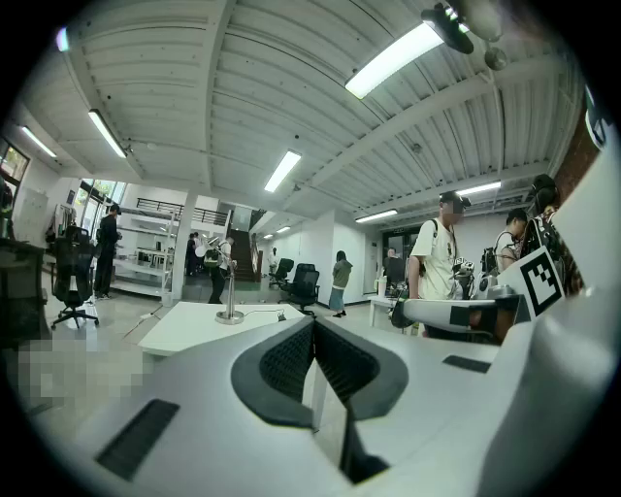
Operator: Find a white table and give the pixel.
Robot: x=193, y=331
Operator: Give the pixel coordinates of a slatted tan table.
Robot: There isn't a slatted tan table in this view.
